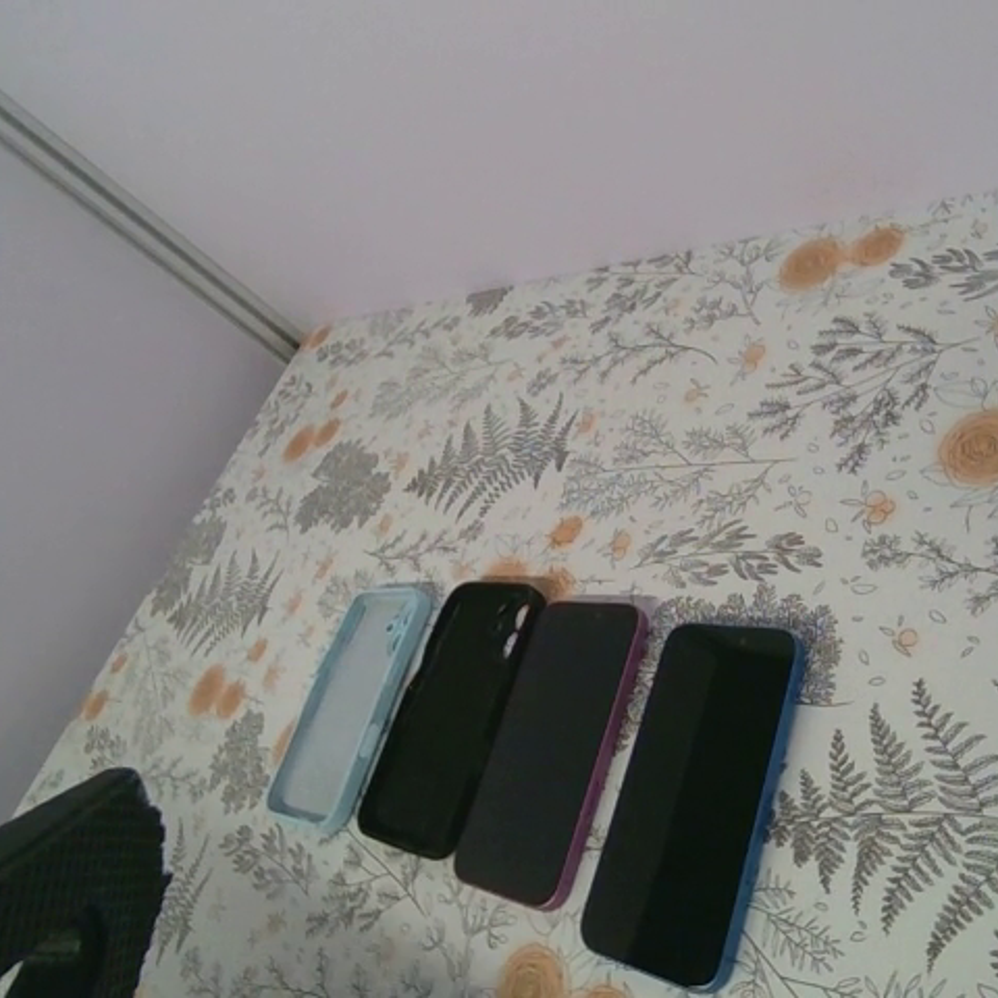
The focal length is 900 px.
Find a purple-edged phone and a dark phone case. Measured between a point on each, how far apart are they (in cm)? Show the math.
Purple-edged phone: pixel (531, 816), depth: about 41.7 cm
Dark phone case: pixel (450, 707), depth: about 49.3 cm
Offset in the image plane: about 6.0 cm
Depth offset = 49.3 - 41.7 = 7.6 cm
Straight-line distance = sqrt(offset in the image plane^2 + depth offset^2) = sqrt(6.0^2 + 7.6^2) = 9.7 cm
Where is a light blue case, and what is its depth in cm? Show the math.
Pixel: (314, 789)
Opposite edges: (302, 821), (398, 587)
Size in the image = sqrt((398 - 302)^2 + (821 - 587)^2) = 253 px
Real size: about 15.3 cm
Depth = focal length * real size / size in the image = 900 * 15.3 / 253 = 54.4 cm
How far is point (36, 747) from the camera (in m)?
0.819
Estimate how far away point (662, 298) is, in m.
0.590
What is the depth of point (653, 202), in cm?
57.5
